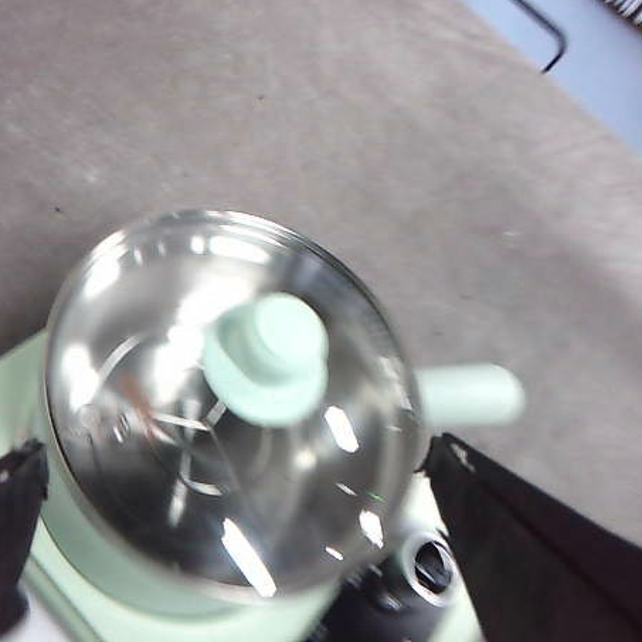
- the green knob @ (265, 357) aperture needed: 4.5 cm
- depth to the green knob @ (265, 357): 22.3 cm
